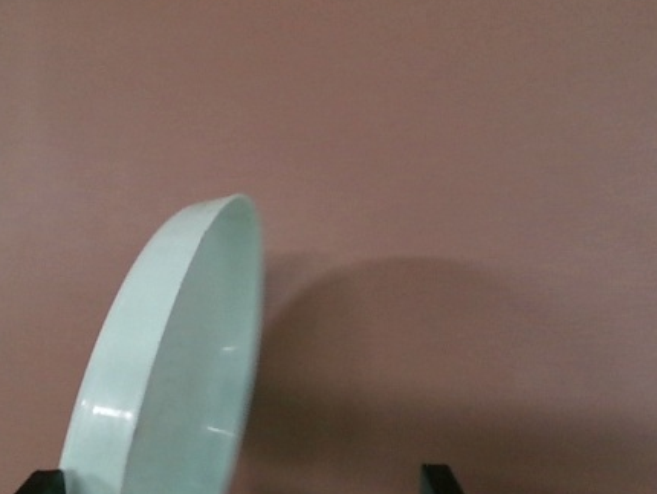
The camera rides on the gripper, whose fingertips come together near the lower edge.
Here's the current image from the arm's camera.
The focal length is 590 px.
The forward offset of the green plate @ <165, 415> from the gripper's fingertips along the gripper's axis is 7 cm.
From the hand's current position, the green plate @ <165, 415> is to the left.
